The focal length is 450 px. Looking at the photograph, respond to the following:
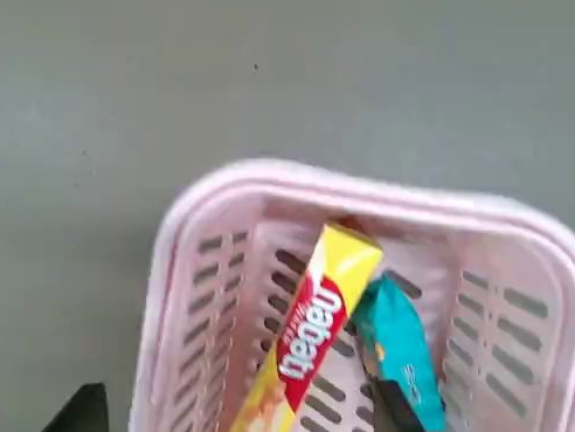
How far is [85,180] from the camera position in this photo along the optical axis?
362mm

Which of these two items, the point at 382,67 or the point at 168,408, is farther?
the point at 382,67

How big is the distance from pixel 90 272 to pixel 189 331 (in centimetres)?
16.7

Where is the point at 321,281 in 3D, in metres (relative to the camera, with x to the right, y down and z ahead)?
(0.019, 0.037, 0.258)

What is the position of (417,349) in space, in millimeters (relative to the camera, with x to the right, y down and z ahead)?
(88, 90, 308)

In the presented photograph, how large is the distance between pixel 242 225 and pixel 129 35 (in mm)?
183

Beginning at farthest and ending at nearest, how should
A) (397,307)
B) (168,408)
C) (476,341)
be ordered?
1. (397,307)
2. (476,341)
3. (168,408)

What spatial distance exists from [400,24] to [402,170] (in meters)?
0.108

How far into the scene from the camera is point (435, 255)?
13.52 inches

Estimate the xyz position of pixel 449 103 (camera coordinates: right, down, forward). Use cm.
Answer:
(11.9, -8.3, 34.1)

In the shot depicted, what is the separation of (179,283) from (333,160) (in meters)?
0.176

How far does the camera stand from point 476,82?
0.339m

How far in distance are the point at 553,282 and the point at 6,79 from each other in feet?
1.350

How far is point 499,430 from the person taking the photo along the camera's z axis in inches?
9.40

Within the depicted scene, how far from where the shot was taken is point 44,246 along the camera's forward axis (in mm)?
367

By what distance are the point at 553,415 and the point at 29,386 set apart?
1.255 ft

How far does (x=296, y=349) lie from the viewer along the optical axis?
25.7 centimetres

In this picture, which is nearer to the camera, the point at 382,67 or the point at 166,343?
the point at 166,343

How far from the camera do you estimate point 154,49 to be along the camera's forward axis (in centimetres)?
35.5

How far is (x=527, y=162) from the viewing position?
33.8 centimetres

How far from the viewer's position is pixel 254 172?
202mm

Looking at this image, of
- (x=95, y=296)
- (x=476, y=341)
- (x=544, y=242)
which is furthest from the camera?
(x=95, y=296)

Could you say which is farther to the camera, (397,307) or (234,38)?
(234,38)
